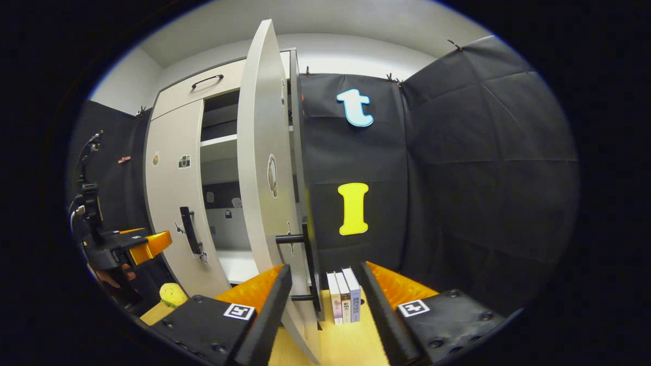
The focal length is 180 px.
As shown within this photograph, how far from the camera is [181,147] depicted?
1.089 feet

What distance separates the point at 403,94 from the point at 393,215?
93.4cm

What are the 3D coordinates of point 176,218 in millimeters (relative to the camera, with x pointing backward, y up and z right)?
(-333, -107, -404)

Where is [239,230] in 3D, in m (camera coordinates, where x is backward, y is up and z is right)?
(-0.648, -0.228, -0.363)

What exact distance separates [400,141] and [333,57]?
868mm

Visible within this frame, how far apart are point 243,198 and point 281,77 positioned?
11.48 inches

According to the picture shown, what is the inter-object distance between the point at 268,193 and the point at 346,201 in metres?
0.78

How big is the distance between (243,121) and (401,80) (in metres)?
1.41

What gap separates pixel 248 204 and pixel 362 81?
1178 mm

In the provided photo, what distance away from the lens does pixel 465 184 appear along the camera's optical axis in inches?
22.88

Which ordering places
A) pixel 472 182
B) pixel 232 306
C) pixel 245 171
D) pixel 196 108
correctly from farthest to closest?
pixel 472 182, pixel 196 108, pixel 245 171, pixel 232 306

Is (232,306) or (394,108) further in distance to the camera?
(394,108)

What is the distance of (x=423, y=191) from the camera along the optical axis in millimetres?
868

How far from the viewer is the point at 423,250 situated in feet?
2.71

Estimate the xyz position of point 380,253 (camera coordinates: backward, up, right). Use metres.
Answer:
(-0.957, -0.491, 0.341)

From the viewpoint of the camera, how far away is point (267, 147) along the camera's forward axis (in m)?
0.17

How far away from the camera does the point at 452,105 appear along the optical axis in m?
0.59

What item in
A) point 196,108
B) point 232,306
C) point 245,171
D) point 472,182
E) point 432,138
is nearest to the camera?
point 232,306

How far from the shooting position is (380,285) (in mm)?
92

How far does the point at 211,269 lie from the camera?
0.35 m

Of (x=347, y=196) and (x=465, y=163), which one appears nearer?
(x=465, y=163)

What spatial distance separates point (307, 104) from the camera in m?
0.88

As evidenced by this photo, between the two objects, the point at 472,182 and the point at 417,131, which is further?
the point at 417,131
